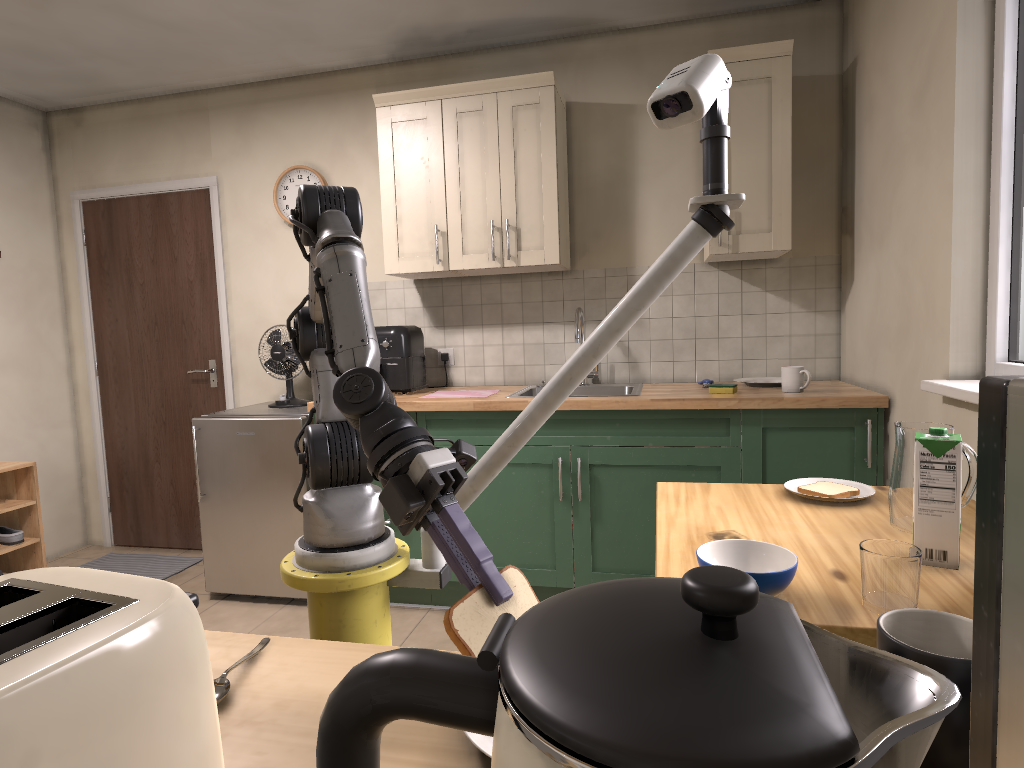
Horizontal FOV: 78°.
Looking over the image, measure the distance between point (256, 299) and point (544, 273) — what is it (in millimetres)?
1557

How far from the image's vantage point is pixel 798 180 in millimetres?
2709

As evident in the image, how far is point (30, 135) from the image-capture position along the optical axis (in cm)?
345.4

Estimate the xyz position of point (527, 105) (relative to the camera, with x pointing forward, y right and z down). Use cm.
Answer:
(262.1, 6.4, -115.8)

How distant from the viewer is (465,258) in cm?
273.4

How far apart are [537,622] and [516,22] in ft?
9.80

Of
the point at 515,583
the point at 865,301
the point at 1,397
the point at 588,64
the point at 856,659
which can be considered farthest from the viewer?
the point at 1,397

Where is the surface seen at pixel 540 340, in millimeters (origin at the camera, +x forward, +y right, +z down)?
(3026, 137, -209)

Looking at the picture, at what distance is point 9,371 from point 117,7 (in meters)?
1.98

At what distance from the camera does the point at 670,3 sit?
2.60 m

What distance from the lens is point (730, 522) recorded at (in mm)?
1364

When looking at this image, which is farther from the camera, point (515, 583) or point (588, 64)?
point (588, 64)

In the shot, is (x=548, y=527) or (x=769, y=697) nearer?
(x=769, y=697)

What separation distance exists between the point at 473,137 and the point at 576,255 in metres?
0.70

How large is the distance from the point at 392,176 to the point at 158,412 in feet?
6.51

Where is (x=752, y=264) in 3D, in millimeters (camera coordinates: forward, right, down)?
(2781, 1061, -527)

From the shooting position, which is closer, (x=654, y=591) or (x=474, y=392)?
(x=654, y=591)

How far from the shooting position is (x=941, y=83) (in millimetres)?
1731

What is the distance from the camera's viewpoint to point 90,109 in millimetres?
3476

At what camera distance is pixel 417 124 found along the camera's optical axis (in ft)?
8.97

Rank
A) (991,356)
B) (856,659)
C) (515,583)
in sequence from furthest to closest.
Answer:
1. (991,356)
2. (515,583)
3. (856,659)

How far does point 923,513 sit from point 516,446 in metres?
0.76

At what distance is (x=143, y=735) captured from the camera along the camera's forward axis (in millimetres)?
296
